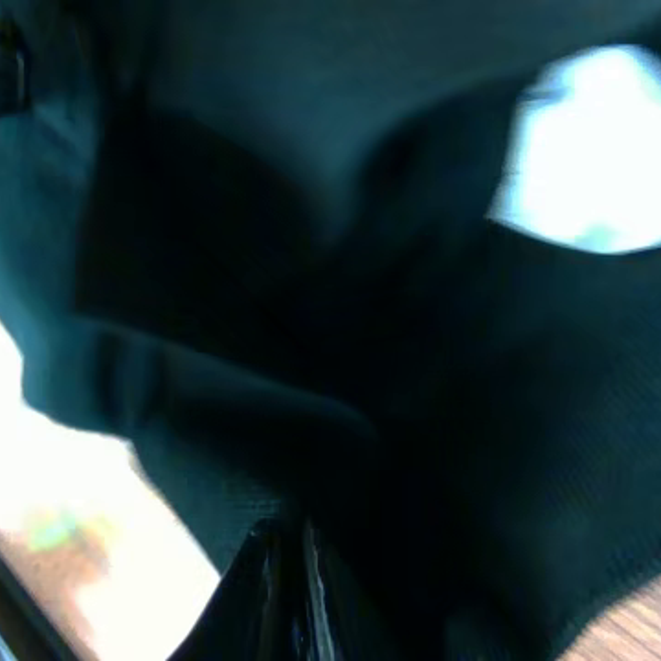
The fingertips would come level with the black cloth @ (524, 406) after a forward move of four centimetres.
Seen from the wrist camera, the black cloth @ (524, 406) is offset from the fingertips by five centimetres right.
